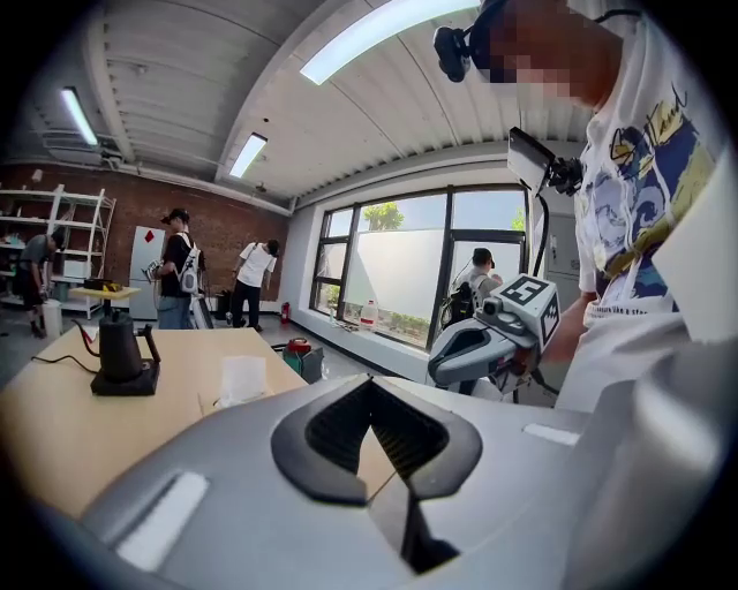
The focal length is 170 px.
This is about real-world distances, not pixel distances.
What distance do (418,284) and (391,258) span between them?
0.588 m

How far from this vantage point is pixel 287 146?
1.895m

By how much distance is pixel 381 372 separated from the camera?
216.7 centimetres

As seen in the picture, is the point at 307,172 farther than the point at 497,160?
Yes

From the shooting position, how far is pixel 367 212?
2.939 meters

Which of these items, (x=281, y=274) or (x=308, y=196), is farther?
(x=281, y=274)

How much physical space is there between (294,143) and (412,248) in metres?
2.218

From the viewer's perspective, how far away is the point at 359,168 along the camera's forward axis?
7.896 ft

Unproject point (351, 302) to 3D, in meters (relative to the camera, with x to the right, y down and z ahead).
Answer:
(-0.305, 0.181, 3.023)

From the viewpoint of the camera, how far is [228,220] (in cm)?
288.5

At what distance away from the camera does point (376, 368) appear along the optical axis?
7.267 ft

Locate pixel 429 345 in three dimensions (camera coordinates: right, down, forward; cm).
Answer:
(76.4, 66.6, 206.4)

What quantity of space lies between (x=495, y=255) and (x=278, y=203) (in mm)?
4349

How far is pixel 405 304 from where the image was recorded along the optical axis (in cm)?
238.5

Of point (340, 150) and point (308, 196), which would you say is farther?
point (308, 196)

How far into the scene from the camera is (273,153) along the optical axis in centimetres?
202.5

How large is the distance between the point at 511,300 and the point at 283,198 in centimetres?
467.6
